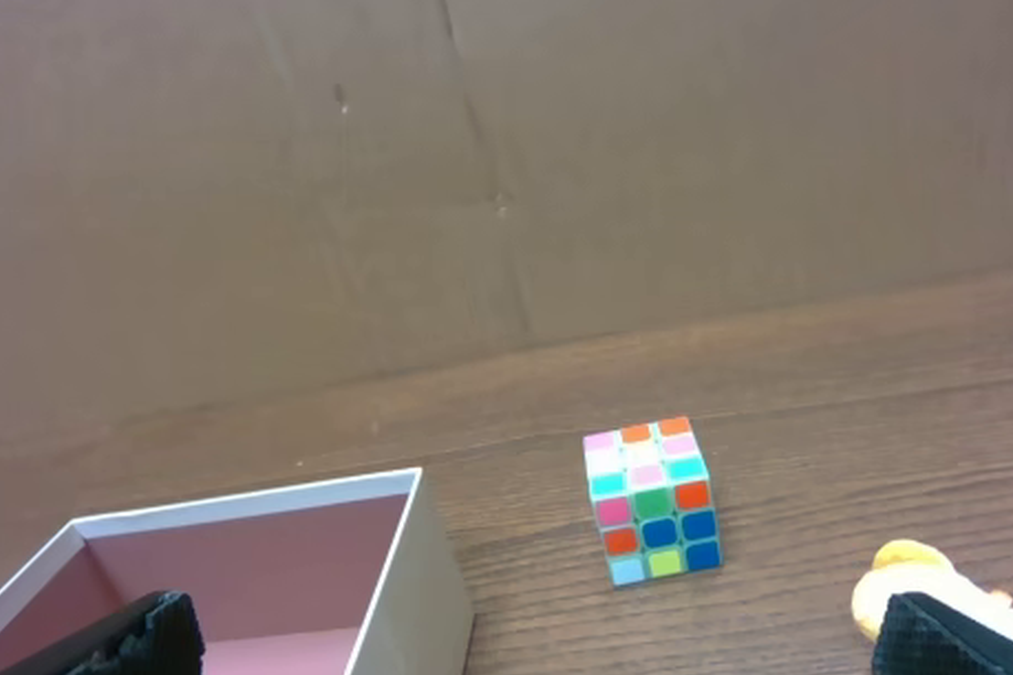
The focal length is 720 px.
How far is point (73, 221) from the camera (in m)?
0.624
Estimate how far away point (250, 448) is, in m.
0.598
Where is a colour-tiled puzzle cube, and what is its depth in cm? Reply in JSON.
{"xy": [649, 481], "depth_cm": 33.7}
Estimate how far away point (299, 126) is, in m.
0.566
